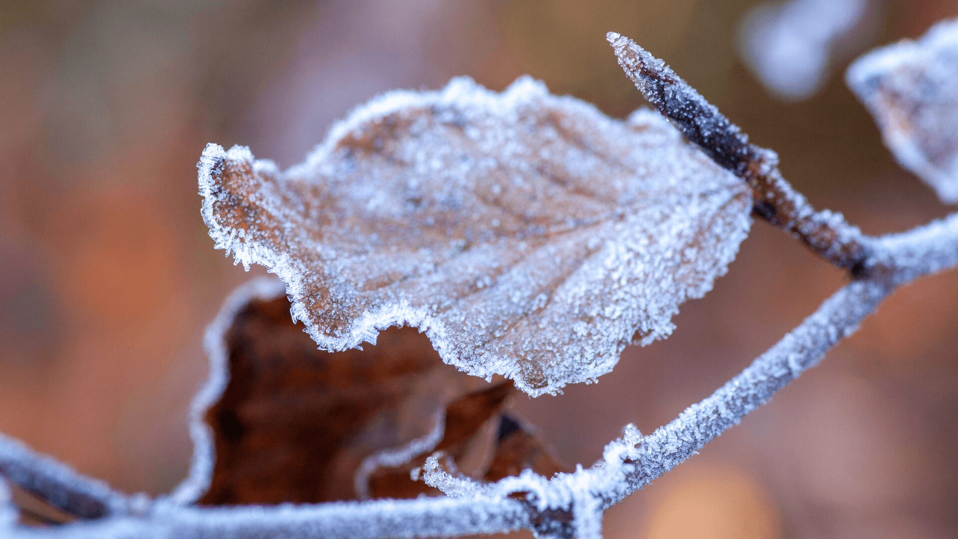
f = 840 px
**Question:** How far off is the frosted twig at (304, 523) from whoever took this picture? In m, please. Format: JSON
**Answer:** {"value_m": 0.080}

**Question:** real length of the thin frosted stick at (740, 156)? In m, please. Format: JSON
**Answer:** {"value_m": 0.036}

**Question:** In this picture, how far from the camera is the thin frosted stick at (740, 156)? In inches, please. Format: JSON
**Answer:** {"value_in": 3.5}

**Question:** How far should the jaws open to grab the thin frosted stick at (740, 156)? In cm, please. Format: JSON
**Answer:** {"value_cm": 0.4}

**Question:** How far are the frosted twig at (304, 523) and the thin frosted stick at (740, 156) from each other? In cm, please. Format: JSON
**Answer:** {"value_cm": 5.8}

